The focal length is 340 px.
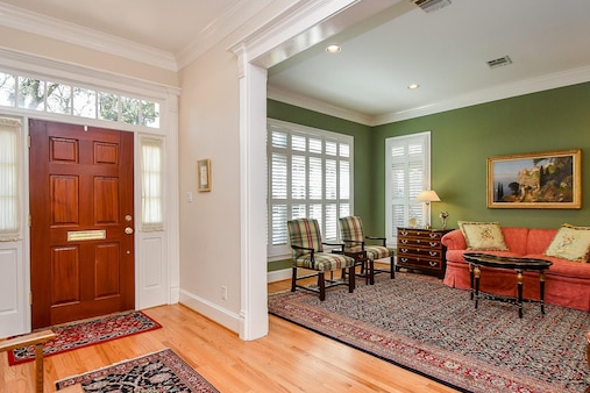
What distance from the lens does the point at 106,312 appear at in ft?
12.7

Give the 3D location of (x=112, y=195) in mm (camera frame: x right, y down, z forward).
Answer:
(-2004, -7, 3904)

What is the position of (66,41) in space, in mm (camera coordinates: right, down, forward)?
(-2306, -1583, 3635)

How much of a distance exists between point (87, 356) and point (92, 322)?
2.79 feet

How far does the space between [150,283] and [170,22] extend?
2.89m

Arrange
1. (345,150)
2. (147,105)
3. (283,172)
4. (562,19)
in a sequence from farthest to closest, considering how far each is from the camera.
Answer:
(345,150), (283,172), (147,105), (562,19)

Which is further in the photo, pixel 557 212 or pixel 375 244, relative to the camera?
pixel 375 244

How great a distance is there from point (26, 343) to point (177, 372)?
3.40 ft

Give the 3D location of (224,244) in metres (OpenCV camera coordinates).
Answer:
(-0.70, 0.49, 3.49)

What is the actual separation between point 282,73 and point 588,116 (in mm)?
4254

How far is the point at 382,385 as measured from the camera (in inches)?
90.7

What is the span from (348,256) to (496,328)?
2.03 m

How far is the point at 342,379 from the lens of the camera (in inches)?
94.6

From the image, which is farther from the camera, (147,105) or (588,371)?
(147,105)

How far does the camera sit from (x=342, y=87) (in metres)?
5.32

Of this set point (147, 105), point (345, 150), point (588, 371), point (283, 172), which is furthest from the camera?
point (345, 150)

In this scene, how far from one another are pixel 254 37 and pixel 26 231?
2847mm

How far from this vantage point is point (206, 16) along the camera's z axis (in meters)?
3.40

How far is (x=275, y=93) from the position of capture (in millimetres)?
5468

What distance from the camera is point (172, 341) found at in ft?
10.3

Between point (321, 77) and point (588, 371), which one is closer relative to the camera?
point (588, 371)

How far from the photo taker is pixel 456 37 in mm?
3608

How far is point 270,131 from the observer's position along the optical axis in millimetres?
5411
